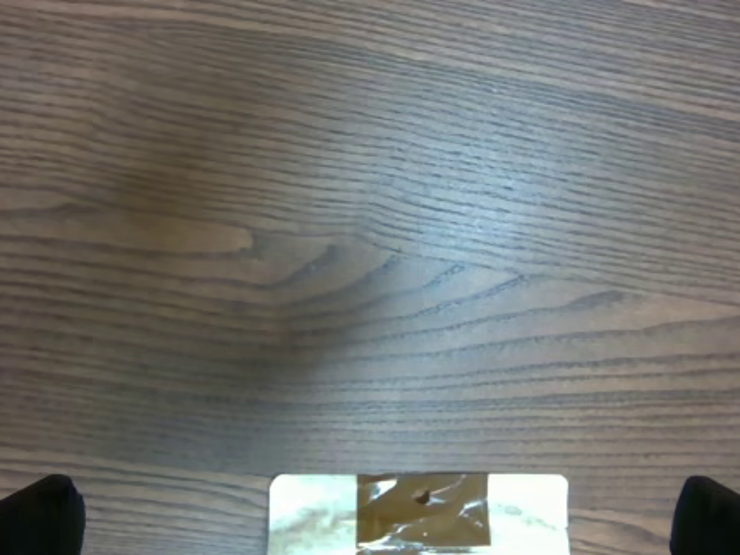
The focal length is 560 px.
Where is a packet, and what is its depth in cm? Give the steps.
Location: (399, 547)
Endpoints: (268, 546), (567, 546)
Size in the image = 567 - 268 = 299 px
Actual size ~ 15.7 cm
Distance = focal length * actual size / size in the image = 560 * 15.7 / 299 = 29.4 cm
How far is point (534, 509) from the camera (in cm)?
29.6
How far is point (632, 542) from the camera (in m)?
0.307
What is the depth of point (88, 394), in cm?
26.9
